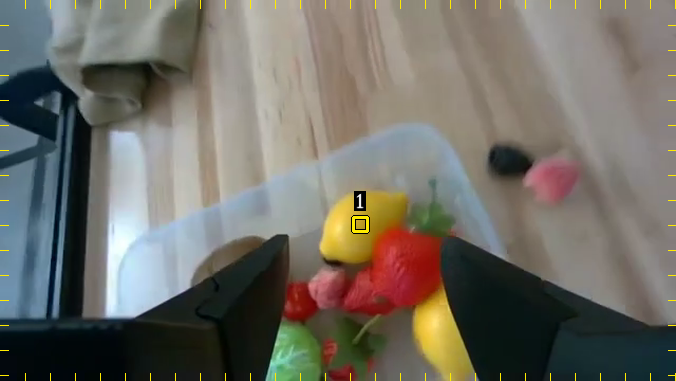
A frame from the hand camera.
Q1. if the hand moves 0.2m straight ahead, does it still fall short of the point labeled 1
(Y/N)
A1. N

